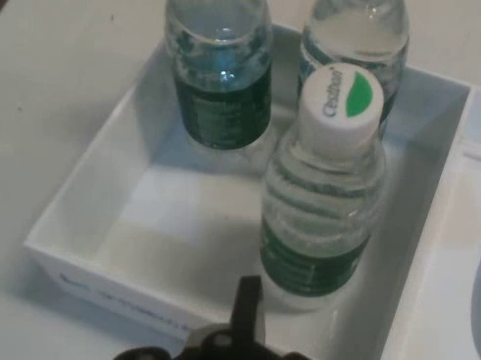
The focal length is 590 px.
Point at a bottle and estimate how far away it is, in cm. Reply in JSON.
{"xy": [324, 175], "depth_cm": 25.1}
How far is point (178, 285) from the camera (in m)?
0.386
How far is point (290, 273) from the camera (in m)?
0.322
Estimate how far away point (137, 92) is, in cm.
36.9
